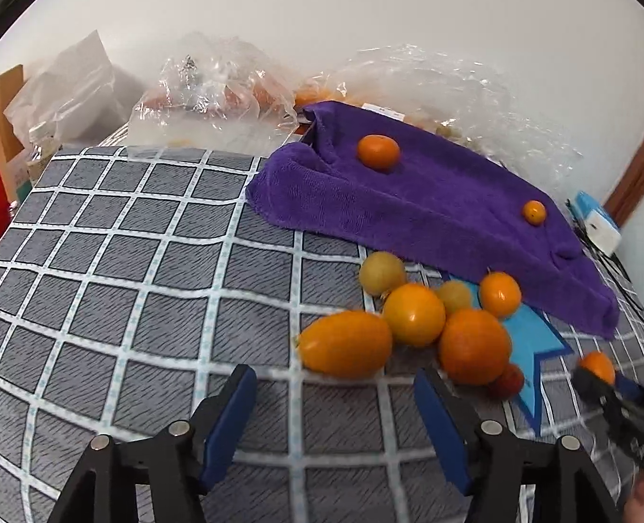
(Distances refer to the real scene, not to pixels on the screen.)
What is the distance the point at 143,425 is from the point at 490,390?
172 millimetres

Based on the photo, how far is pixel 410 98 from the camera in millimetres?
365

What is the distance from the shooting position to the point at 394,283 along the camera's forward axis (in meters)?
0.152

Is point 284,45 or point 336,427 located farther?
point 284,45

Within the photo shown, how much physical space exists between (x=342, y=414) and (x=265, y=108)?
0.279 m

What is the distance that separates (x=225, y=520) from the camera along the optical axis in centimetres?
7.0

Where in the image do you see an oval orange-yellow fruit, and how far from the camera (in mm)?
(347,343), 117 mm

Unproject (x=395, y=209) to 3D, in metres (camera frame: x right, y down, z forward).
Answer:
(0.045, -0.032, 0.173)

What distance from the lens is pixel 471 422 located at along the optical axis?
69mm

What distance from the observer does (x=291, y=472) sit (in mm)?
90

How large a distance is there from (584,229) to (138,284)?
0.602 meters

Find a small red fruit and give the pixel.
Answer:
(507, 379)

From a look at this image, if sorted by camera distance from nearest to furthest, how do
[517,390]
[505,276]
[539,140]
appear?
[517,390]
[505,276]
[539,140]

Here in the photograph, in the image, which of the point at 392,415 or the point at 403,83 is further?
the point at 403,83

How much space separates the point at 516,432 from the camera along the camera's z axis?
0.116 meters

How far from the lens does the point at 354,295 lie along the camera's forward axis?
163 mm

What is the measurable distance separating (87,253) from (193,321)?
0.094 metres

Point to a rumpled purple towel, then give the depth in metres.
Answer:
(436, 201), 0.255 metres

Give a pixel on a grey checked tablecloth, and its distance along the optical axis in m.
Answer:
[118, 268], 0.139 m

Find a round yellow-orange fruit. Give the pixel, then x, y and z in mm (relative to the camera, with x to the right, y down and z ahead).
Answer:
[414,314], at (44, 25, 133)

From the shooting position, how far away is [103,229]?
15.5 cm

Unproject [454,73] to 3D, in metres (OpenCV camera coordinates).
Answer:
(0.196, -0.297, 0.349)
